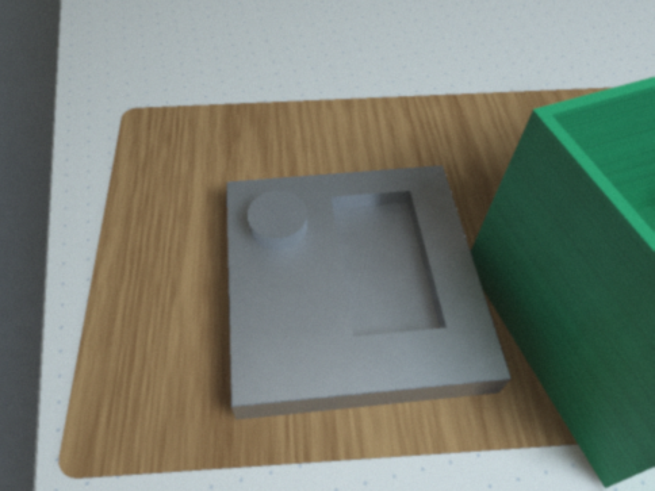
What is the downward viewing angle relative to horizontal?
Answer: roughly 56 degrees
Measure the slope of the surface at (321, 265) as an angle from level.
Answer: roughly 0 degrees
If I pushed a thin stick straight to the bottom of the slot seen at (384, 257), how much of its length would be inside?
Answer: roughly 0.013 m
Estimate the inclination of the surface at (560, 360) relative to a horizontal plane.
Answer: roughly 90 degrees
